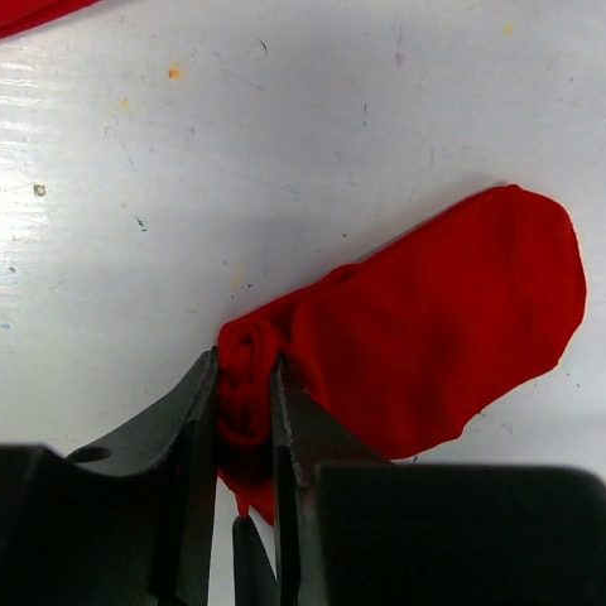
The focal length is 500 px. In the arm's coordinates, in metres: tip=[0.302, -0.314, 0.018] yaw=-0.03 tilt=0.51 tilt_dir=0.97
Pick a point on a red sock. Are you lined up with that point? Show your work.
Red sock: pixel (447, 316)
Going straight down, the gripper lands at: (248, 364)
Gap right in the picture ≈ 0.067 m
Gap up in the picture ≈ 0.008 m
Picture right, in the arm's axes = (cos(yaw), sin(yaw)) = (cos(-0.03), sin(-0.03)) = (1.000, -0.030)
Picture up, in the arm's axes = (-sin(yaw), cos(yaw)) = (0.030, 1.000)
Move = gap right · picture right + gap up · picture up = 0.067 · (1.000, -0.030) + 0.008 · (0.030, 1.000) = (0.067, 0.006) m
Goal = tip + move = (0.302, -0.314) + (0.067, 0.006) = (0.369, -0.308) m
Distance to move = √(0.067² + 0.006²) = 0.067 m
Lined up (within 0.02 m)? 0.067 ≥ 0.02, so no
